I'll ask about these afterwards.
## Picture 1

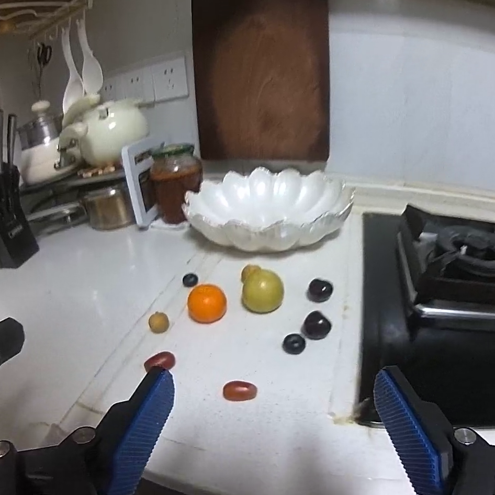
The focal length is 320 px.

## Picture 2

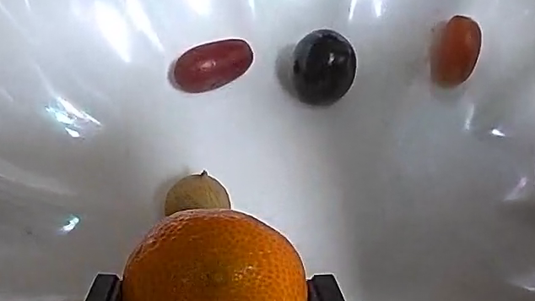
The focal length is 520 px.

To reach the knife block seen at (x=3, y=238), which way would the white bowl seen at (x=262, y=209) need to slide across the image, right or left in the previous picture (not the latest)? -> Left.
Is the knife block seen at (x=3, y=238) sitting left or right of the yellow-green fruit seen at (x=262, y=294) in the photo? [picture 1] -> Left.
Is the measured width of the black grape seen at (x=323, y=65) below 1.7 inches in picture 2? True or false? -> True.
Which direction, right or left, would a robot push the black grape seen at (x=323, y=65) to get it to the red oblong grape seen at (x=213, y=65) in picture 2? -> Left.
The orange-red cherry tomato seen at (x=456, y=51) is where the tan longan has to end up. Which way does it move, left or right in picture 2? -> Right.
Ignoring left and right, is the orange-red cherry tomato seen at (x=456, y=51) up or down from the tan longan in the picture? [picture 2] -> Up.
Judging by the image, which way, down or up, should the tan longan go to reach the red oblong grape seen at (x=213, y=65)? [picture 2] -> Up.
